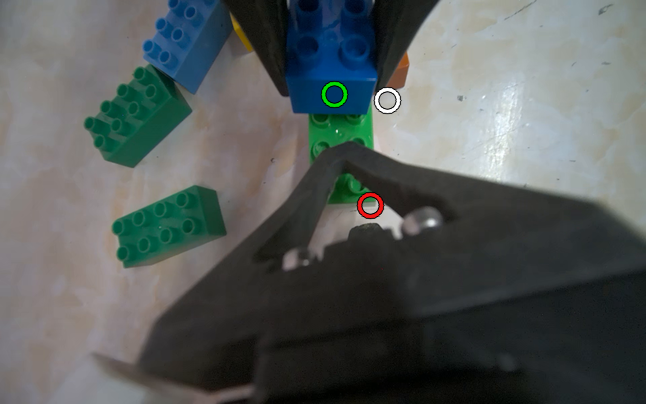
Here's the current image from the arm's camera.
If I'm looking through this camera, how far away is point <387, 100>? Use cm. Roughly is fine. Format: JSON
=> {"value_cm": 15}
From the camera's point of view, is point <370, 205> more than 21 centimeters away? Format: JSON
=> {"value": false}
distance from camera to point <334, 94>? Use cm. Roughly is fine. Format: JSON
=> {"value_cm": 9}
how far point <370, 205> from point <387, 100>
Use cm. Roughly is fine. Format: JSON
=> {"value_cm": 6}
